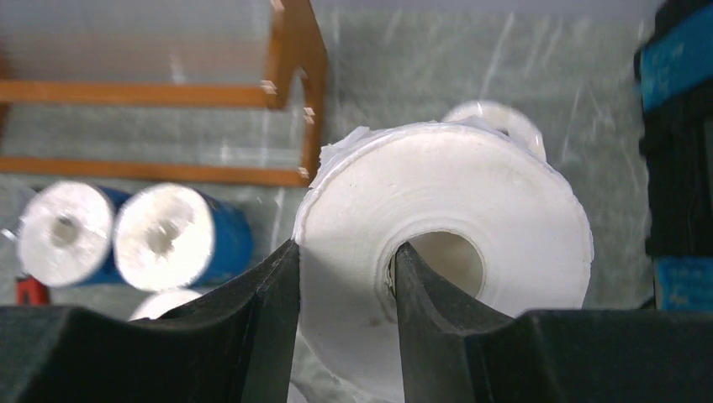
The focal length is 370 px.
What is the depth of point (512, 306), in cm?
13.6
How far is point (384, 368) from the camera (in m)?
0.138
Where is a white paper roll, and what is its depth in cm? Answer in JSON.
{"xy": [414, 180], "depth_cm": 12.6}
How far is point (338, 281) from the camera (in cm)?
13.3
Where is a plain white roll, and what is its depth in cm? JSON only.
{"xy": [67, 216], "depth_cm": 37.9}
